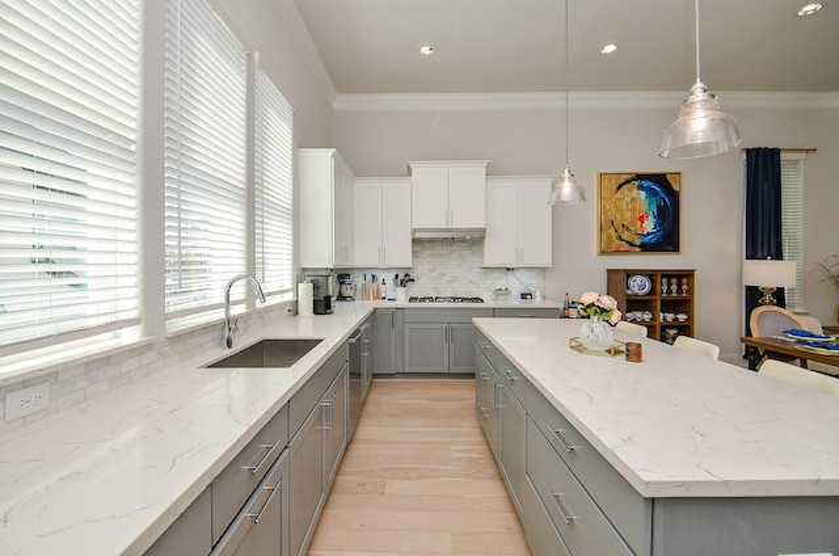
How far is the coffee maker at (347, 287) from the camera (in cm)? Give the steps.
Edge pixels: (346, 273), (346, 301)
Actual size ≈ 35.0 cm
Size in pixels = 301 - 273 = 28 px
Focal length ≈ 350 px
Distance from the camera = focal length · actual size / size in pixels = 350 · 35.0 / 28 = 437.5 cm
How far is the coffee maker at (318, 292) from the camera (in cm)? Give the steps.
Edge pixels: (319, 274), (319, 314)
Actual size ≈ 38.3 cm
Size in pixels = 314 - 274 = 40 px
Distance from the camera = focal length · actual size / size in pixels = 350 · 38.3 / 40 = 335.1 cm
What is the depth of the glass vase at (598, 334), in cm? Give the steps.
Edge pixels: (596, 316), (596, 352)
Actual size ≈ 18.9 cm
Size in pixels = 352 - 316 = 36 px
Distance from the camera = focal length · actual size / size in pixels = 350 · 18.9 / 36 = 183.7 cm
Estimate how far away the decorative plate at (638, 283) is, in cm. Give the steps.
Edge pixels: (626, 284), (652, 284)
Actual size ≈ 32.5 cm
Size in pixels = 652 - 626 = 26 px
Distance from the camera = focal length · actual size / size in pixels = 350 · 32.5 / 26 = 437.5 cm
